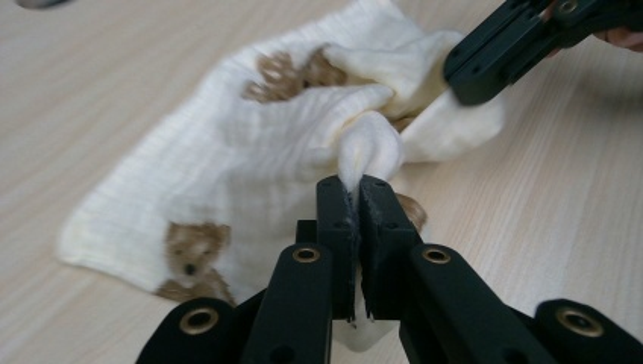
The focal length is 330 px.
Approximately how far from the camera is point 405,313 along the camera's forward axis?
7.5 cm

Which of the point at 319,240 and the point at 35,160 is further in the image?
the point at 35,160

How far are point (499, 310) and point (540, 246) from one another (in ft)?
0.467

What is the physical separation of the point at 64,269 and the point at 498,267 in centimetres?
21.0

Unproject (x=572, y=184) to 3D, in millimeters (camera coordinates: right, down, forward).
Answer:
(145, 1, 188)

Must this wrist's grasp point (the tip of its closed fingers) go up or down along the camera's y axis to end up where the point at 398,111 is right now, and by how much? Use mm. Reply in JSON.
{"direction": "up", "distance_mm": 43}

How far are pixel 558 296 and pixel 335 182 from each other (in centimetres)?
13.7

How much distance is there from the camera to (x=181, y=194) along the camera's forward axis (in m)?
0.178

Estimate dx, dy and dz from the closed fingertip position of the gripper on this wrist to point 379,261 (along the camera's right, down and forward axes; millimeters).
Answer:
(4, 11, -38)

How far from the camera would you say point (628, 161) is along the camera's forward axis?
0.198m

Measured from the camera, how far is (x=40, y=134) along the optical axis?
0.194 m

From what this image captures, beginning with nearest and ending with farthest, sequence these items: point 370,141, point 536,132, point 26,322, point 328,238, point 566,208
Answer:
point 328,238 < point 370,141 < point 26,322 < point 566,208 < point 536,132

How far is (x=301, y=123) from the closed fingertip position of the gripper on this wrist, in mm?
66

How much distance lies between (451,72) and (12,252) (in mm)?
218

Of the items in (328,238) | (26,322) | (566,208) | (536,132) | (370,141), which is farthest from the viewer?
(536,132)

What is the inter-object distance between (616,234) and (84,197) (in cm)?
28.4

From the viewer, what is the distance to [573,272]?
0.163 m

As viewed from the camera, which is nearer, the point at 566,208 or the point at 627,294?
the point at 627,294

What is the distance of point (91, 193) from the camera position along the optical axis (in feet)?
0.577

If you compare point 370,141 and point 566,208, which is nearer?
point 370,141

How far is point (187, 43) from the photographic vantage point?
24.1cm

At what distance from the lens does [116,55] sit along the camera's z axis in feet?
0.759

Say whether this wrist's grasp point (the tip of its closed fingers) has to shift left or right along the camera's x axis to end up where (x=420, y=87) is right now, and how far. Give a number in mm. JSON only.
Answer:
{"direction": "right", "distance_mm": 38}

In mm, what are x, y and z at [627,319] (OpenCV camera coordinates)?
(142, 64, 153)

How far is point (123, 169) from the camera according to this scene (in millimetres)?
184

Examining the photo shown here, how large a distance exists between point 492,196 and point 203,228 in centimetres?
15.7

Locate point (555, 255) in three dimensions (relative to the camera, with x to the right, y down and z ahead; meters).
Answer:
(0.119, 0.037, 0.167)
